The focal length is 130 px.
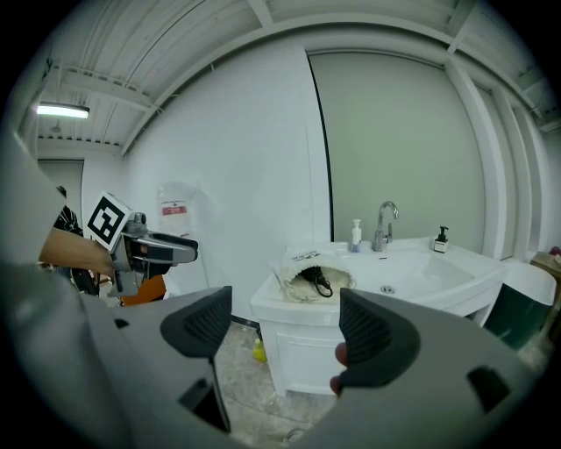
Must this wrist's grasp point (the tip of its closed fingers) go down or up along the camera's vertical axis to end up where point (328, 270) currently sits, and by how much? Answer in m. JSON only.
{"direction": "down", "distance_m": 0.096}

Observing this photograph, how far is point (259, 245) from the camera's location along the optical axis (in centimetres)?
89.4

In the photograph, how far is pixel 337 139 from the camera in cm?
79.6

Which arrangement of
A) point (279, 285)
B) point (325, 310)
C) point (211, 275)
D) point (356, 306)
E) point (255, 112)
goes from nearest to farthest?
point (356, 306) → point (325, 310) → point (279, 285) → point (255, 112) → point (211, 275)

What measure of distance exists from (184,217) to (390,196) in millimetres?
1608

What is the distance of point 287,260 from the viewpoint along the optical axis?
0.483 meters

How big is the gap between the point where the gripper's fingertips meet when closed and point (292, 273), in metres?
0.258

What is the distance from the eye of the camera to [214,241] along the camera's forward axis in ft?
3.361

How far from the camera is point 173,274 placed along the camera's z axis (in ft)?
2.906

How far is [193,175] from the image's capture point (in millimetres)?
1040

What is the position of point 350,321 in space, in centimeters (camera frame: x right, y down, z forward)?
(4.1, 6.0, 6.6)

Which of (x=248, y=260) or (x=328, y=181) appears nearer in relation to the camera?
(x=328, y=181)

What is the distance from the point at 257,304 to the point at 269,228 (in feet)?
1.892

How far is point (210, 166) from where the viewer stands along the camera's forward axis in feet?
3.164

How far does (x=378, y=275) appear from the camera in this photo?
1.849ft

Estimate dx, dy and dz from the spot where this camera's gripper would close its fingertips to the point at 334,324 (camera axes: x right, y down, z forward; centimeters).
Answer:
(13.1, 19.1, 15.6)

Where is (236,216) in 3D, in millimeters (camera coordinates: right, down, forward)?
(-339, -56, 927)

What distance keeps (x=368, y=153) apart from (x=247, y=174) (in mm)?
849

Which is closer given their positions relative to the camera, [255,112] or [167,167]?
[255,112]

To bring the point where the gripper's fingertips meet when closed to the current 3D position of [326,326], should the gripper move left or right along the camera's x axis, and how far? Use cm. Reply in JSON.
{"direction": "right", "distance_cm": 12.3}

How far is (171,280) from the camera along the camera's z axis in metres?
0.905

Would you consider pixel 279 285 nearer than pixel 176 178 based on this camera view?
Yes

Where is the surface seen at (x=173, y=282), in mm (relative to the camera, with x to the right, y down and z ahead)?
(-941, 509, 896)

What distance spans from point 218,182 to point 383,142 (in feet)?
4.119

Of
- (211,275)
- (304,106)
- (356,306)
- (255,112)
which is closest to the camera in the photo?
(356,306)

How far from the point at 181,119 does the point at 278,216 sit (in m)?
1.665

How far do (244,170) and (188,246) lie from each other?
79.7cm
